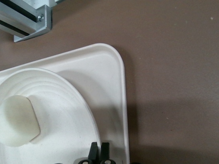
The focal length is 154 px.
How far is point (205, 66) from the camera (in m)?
0.137
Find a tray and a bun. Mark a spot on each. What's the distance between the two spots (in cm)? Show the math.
Tray: at (111, 82), depth ≈ 17.4 cm
Bun: at (14, 120), depth ≈ 18.8 cm
Offset across the image ≈ 12.7 cm
Depth offset = 18.8 - 17.4 = 1.4 cm
Straight-line distance = √(offset across the image² + depth offset²) = √(12.7² + 1.4²) = 12.8 cm
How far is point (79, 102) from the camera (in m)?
0.182
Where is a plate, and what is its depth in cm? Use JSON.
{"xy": [66, 117], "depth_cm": 19.3}
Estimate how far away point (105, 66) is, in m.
0.181
